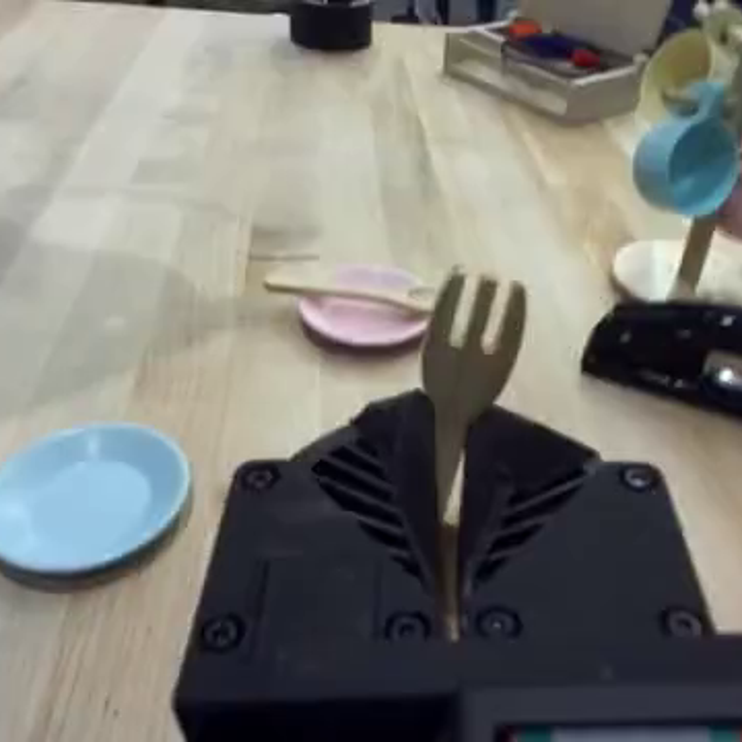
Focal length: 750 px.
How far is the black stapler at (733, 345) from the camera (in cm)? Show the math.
Physical size: about 5.5 cm
Opposite edges: (723, 411), (740, 308)
Size in the image = sqrt((740 - 723)^2 + (411 - 308)^2) = 104 px
Distance from the camera = focal length * physical size / size in the image = 750 * 5.5 / 104 = 39.7 cm
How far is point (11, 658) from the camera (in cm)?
26.0
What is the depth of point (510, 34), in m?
0.811
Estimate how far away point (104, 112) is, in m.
0.646
